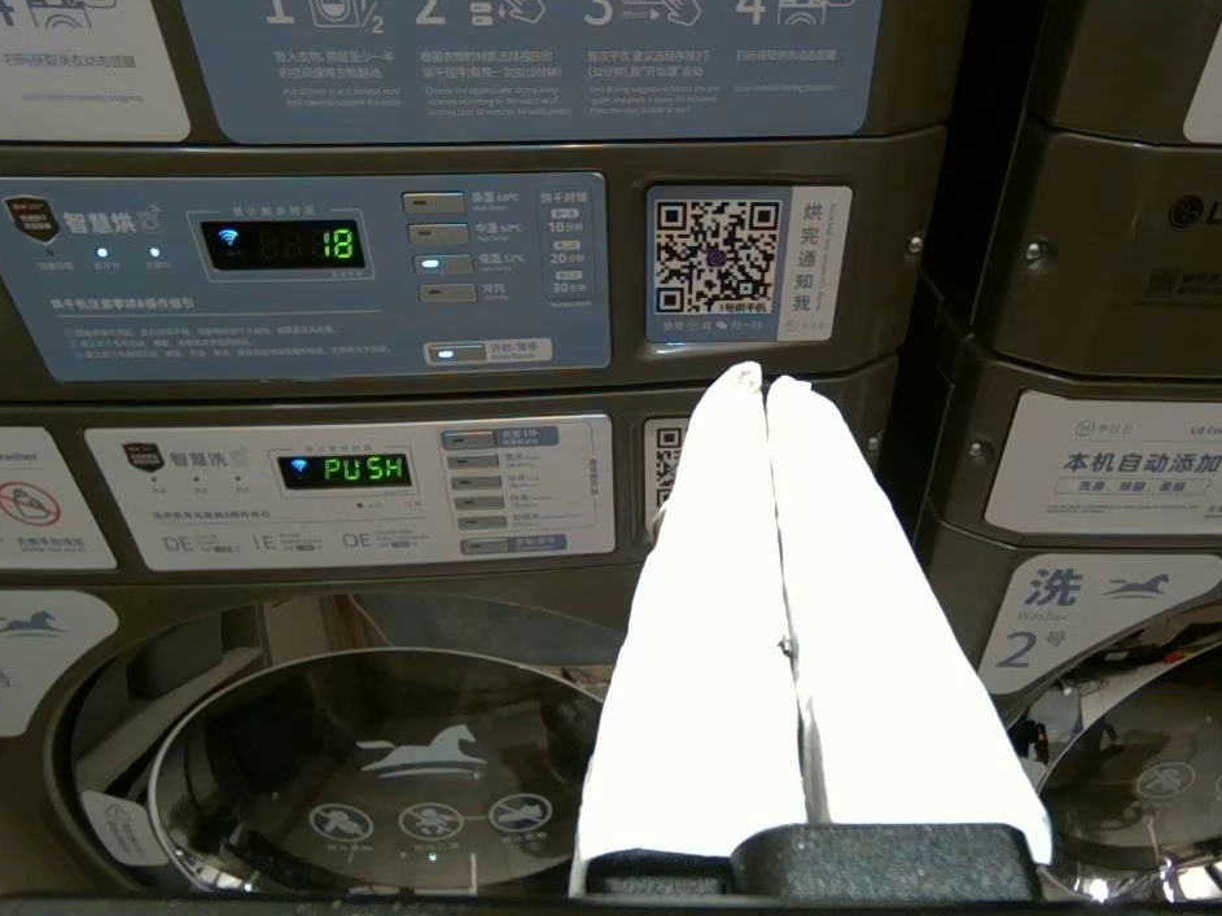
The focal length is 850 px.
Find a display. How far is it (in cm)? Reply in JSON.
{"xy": [262, 244], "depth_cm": 38.3}
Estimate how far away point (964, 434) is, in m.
0.531
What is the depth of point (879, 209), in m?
0.418
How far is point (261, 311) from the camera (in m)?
0.403
